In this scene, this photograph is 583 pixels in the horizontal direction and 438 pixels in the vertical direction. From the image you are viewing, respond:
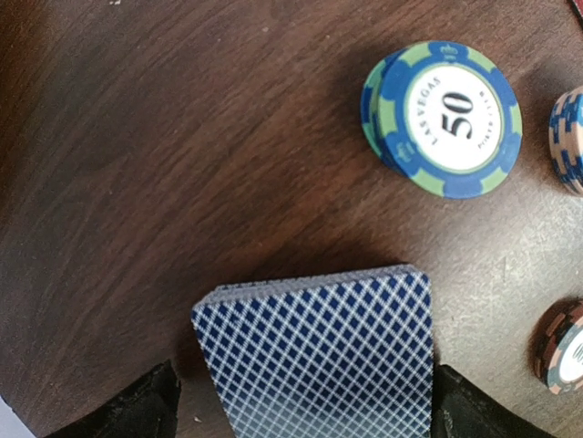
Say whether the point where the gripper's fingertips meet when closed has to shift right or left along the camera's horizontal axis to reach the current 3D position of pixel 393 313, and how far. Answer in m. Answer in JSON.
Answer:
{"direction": "right", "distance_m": 0.022}

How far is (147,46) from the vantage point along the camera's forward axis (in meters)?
0.081

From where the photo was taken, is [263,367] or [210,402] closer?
[263,367]

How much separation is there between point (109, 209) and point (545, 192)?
0.148 meters

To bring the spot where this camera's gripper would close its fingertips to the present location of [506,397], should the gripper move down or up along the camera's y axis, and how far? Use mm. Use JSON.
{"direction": "down", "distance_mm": 17}

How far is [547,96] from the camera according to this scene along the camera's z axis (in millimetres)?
75

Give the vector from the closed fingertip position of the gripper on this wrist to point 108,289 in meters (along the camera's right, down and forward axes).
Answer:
(-0.071, -0.031, 0.002)

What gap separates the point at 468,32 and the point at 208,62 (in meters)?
0.083

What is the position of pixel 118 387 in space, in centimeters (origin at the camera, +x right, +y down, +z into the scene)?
(-7.7, 6.8, 10.3)

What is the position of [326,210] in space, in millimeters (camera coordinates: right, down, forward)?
(7, -5, 87)

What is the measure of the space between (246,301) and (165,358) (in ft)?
0.173

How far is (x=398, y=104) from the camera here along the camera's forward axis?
0.064 meters

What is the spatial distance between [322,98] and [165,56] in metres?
0.053

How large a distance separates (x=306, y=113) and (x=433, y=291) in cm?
6.6

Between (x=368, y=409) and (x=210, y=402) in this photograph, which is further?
(x=210, y=402)

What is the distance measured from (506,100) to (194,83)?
0.290 ft

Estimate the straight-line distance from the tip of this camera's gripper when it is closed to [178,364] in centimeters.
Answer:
4.6

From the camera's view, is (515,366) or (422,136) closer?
(422,136)

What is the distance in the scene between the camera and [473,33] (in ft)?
0.244

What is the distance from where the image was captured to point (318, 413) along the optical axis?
78 mm

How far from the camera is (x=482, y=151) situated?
0.065 metres

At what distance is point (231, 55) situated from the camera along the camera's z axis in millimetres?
81

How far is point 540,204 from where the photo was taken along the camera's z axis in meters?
0.082

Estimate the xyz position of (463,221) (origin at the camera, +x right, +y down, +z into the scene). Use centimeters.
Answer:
(5.0, -0.2, 8.5)

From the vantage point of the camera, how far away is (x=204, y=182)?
87 millimetres
